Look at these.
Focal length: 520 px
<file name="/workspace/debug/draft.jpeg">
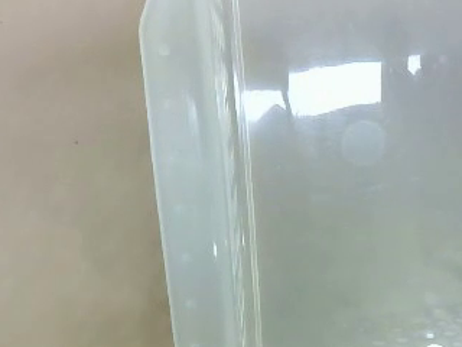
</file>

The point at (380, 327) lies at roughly 190 mm from the camera.
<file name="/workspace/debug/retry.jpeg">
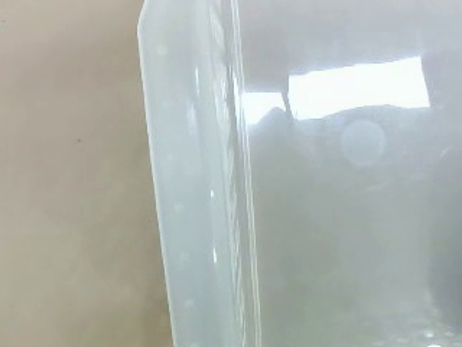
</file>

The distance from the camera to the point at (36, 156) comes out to 179 mm.
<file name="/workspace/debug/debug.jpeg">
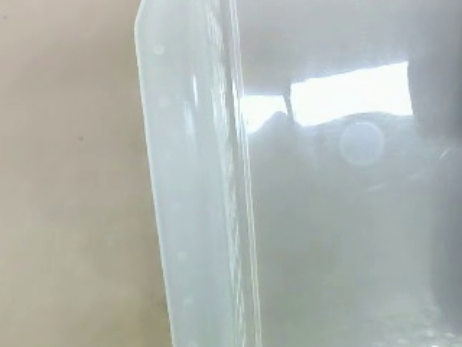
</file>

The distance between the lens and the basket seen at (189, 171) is 94 mm.
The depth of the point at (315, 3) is 168 mm.
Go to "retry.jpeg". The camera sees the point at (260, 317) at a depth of 184 mm.
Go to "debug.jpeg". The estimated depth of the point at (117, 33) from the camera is 171 mm.
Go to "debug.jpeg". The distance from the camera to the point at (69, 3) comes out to 169 mm.
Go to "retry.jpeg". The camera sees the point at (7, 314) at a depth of 190 mm.
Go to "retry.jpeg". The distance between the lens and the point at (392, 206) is 179 mm.
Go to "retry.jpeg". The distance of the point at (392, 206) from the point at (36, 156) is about 127 mm.
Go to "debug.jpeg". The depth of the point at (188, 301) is 98 mm.
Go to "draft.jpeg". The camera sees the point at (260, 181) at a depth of 180 mm.
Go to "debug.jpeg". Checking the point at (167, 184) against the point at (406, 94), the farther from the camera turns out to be the point at (406, 94).
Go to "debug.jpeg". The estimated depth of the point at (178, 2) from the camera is 92 mm.
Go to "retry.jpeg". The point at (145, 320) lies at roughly 189 mm from the camera.
